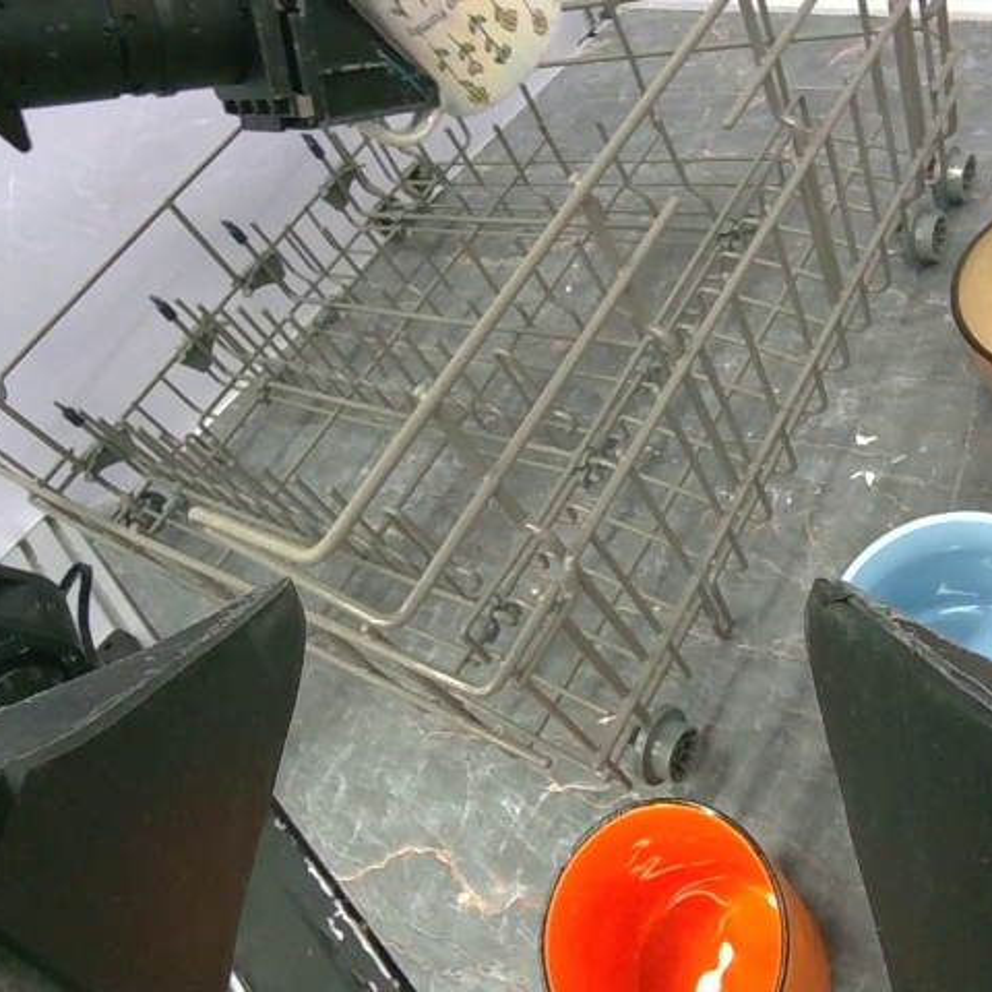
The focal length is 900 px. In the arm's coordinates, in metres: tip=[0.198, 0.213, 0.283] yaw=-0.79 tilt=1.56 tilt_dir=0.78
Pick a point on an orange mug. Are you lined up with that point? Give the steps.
Orange mug: at (678, 918)
Where the gripper would land if lowered vertically: (846, 943)
Error right in the image ≈ -0.056 m
Error up in the image ≈ 0.008 m
Image right, in the arm's axes = (cos(yaw), sin(yaw)) = (cos(-0.79), sin(-0.79)) = (0.704, -0.710)
Image up, in the arm's axes = (-sin(yaw), cos(yaw)) = (0.710, 0.704)
Move = error right × image right + error up × image up = -0.056 × (0.704, -0.710) + 0.008 × (0.710, 0.704) = (-0.034, 0.045) m
Goal = tip + move = (0.198, 0.213) + (-0.034, 0.045) = (0.164, 0.258) m
Distance to move = √((-0.034)² + 0.045²) = 0.056 m
Lined up (within 0.02 m)? 0.056 ≥ 0.02, so no
